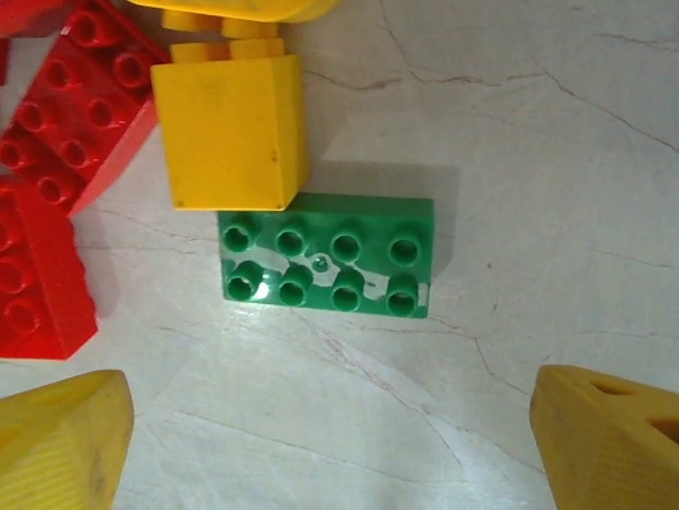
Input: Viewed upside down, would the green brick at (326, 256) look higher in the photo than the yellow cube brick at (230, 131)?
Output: Yes.
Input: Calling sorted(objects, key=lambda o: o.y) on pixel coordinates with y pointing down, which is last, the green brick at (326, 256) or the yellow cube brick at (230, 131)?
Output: The green brick.
